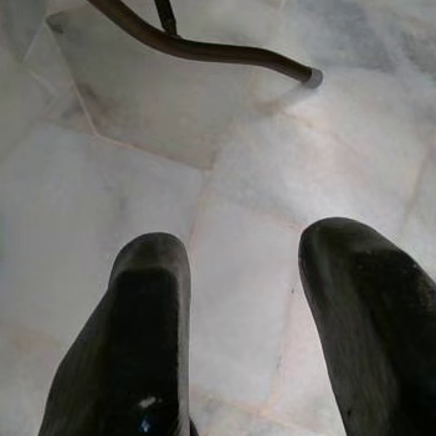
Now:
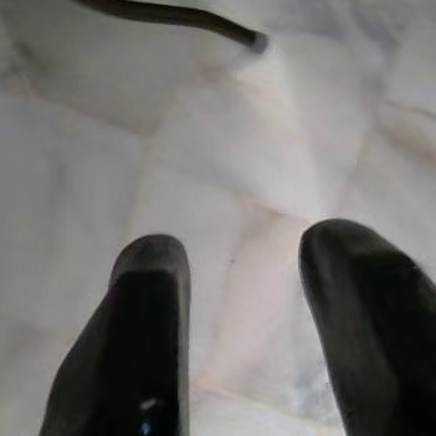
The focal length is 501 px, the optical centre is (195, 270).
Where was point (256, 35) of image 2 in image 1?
[310, 71]
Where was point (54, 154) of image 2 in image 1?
[115, 188]
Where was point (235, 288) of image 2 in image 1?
[295, 318]
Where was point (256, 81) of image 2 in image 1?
[310, 114]
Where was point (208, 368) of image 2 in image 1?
[270, 399]
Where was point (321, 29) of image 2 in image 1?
[372, 63]
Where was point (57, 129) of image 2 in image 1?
[118, 165]
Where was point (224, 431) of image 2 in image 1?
out of view
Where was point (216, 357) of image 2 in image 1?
[278, 388]
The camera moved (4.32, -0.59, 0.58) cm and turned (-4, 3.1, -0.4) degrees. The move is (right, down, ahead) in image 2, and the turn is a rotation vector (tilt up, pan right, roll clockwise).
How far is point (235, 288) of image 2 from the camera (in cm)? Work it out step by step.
In image 1: (295, 318)
Lens distortion: small
With the camera's turn undone = (295, 318) rotated by (4, -3.1, 0.4) degrees = (267, 283)
Shift in x = 267 - 235 = 32 px
Pixels from centre = 267 - 195 = 72 px
Depth = (focal length * move right - pixels from centre * move ahead) / shift = (501 * 4.32 - 72 * 0.58) / 32 = (2164.32 - 41.76) / 32 = 2122.56 / 32 = 66.3 cm
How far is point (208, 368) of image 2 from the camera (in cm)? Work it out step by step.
In image 1: (270, 399)
Lens distortion: small
With the camera's turn undone = (270, 399) rotated by (4, -3.1, 0.4) degrees = (241, 362)
Shift in x = 241 - 208 = 33 px
Pixels from centre = 241 - 195 = 46 px
Depth = (focal length * move right - pixels from centre * move ahead) / shift = (501 * 4.32 - 46 * 0.58) / 33 = (2164.32 - 26.68) / 33 = 2137.64 / 33 = 64.8 cm
